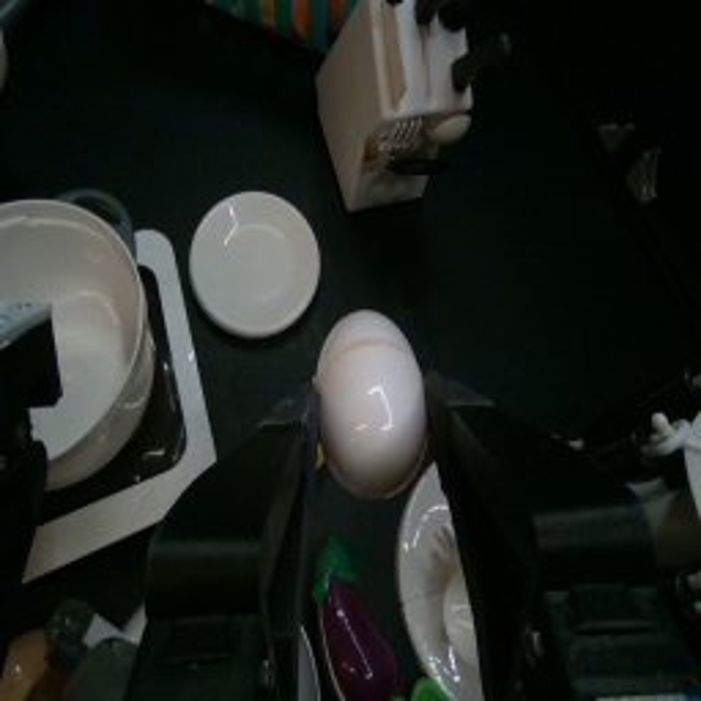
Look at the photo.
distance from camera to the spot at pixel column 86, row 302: 28.8 cm
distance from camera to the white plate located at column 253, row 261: 35.0 cm
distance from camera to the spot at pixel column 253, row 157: 39.3 cm
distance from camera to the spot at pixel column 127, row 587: 25.5 cm
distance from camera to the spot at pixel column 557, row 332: 39.8 cm
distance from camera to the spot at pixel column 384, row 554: 29.6 cm
